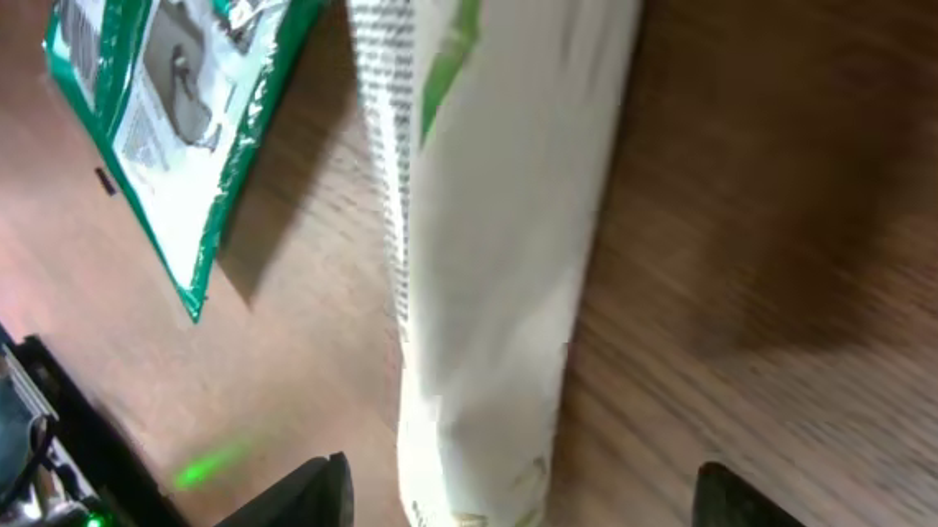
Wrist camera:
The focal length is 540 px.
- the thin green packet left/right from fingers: 11.2 cm to the left
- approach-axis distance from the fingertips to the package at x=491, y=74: 1.0 cm
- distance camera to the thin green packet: 17.3 cm
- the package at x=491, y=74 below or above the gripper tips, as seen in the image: above
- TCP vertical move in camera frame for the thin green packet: up
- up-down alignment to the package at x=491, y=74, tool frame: 6.8 cm up
